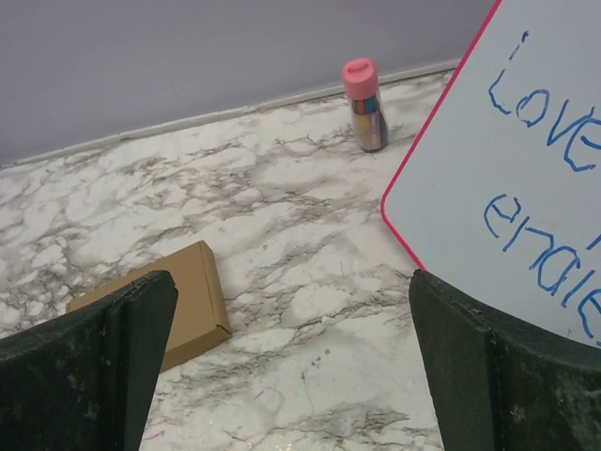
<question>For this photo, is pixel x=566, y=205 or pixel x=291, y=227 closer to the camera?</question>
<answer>Pixel x=566, y=205.</answer>
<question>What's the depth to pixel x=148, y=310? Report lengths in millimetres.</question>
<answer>124 mm.</answer>
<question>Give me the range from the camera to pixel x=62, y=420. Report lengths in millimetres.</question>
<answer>81 mm.</answer>
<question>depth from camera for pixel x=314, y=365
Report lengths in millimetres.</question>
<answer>425 mm.</answer>
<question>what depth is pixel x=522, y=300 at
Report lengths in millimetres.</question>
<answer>334 mm.</answer>
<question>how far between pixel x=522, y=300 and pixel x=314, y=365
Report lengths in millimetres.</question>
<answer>210 mm.</answer>
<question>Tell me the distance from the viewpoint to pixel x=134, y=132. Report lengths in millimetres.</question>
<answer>793 mm.</answer>
